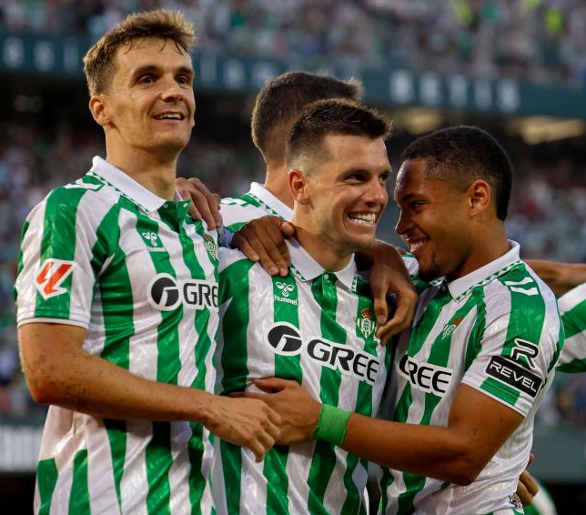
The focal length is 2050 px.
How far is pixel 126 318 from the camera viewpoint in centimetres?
694

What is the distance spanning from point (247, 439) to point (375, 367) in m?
1.55

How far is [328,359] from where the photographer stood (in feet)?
26.0

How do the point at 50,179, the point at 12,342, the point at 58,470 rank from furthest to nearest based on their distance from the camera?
1. the point at 50,179
2. the point at 12,342
3. the point at 58,470

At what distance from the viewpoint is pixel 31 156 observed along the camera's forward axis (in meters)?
36.3

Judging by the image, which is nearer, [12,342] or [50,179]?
[12,342]

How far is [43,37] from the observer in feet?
116

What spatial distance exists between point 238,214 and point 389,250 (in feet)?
2.90

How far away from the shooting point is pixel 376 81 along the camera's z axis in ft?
131

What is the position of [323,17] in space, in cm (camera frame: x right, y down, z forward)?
(60, -469, 4012)

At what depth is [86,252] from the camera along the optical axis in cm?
677

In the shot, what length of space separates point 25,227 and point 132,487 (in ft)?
3.10

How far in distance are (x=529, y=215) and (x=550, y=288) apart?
3318 centimetres

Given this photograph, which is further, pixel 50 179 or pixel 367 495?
pixel 50 179

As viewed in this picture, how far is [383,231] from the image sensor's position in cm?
4009

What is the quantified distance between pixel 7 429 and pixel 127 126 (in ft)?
58.6

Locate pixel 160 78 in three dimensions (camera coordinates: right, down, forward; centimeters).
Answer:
(-48, -65, 751)

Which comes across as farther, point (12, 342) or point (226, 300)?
point (12, 342)

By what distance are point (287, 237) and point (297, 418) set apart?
3.77 feet

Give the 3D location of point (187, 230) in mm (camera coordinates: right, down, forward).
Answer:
(-389, -99, 7606)

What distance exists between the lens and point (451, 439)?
24.4ft

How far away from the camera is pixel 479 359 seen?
771 cm

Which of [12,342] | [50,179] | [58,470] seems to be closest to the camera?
[58,470]
